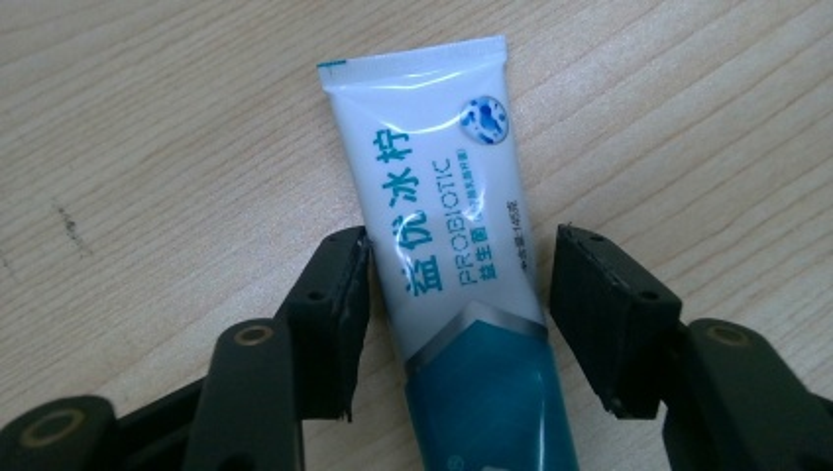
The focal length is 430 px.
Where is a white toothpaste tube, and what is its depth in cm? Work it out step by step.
Position in the image: (421, 101)
Edge pixels: (379, 277), (532, 251)
Span in the image = sqrt((532 - 379)**2 + (277 - 251)**2) = 155 px
Actual span ~ 3.5 cm
Depth = focal length * actual span / span in the image = 430 * 3.5 / 155 = 9.7 cm
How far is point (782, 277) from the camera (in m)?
0.11
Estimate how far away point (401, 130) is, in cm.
9.8
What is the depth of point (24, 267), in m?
0.12
